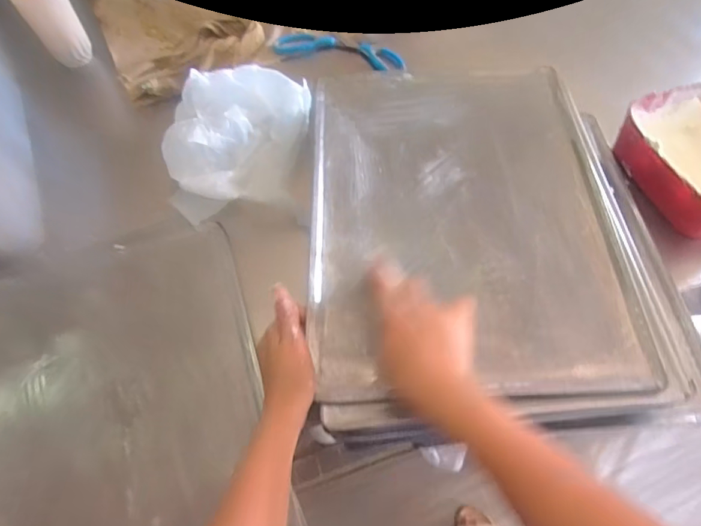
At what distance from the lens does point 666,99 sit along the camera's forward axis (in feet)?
2.094

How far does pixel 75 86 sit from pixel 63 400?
0.559 m

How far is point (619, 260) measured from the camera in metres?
0.492

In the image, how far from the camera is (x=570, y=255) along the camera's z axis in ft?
1.631

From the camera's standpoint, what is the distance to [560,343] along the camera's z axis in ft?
1.478

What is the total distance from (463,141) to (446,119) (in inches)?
1.67

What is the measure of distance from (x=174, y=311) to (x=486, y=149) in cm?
41.9

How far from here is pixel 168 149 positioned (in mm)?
646

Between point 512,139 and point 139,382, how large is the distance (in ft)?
1.681

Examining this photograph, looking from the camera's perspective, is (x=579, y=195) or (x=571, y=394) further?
(x=579, y=195)

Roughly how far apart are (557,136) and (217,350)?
0.477 m

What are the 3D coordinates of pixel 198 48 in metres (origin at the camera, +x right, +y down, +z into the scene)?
(-0.246, -0.348, 0.788)

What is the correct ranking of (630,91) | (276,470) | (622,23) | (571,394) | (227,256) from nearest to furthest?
(276,470)
(571,394)
(227,256)
(630,91)
(622,23)

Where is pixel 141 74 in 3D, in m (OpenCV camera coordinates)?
(-0.318, -0.289, 0.746)

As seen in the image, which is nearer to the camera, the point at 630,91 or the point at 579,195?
the point at 579,195

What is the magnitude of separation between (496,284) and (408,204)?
14.0 cm

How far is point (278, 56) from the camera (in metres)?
0.816

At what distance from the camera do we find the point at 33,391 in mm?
512

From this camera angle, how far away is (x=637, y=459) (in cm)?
122.7

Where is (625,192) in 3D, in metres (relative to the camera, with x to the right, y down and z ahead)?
(0.367, -0.094, 0.624)

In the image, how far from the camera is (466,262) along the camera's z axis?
19.90 inches

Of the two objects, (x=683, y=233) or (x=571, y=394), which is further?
(x=683, y=233)

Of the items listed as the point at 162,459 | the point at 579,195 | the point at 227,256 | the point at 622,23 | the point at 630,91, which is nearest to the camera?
the point at 162,459
